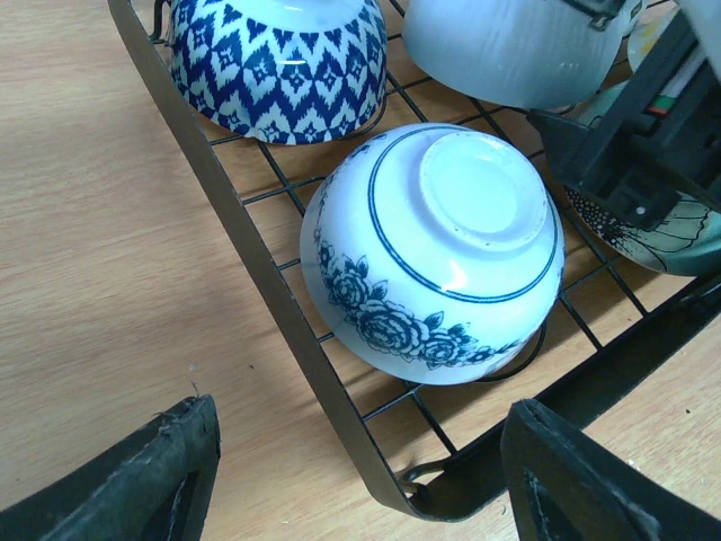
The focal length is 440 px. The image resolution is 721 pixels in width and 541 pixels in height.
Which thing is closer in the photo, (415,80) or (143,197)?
(143,197)

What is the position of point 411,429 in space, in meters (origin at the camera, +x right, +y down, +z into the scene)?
(0.024, 0.072, 0.196)

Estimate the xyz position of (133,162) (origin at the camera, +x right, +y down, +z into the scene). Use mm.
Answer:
(-113, -53, 221)

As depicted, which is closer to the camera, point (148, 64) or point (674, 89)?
point (674, 89)

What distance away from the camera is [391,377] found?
0.204 m

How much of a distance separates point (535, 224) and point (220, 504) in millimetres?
160

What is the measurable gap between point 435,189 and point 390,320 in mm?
48

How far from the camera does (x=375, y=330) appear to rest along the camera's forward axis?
0.162 metres

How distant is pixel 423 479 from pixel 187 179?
18.0 cm

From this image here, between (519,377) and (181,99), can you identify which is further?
(519,377)

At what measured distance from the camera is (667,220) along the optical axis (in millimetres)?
204

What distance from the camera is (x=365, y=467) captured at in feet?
0.483

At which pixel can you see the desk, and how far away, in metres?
(103, 282), 0.195 metres

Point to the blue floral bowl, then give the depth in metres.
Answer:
(434,254), 0.149 metres

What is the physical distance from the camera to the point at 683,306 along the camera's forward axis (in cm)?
19.0

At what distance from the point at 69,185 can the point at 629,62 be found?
35.3cm

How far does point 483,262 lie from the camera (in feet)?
0.492

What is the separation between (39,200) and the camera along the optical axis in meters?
0.204

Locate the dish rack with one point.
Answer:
(282,304)

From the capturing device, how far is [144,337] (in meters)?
0.189
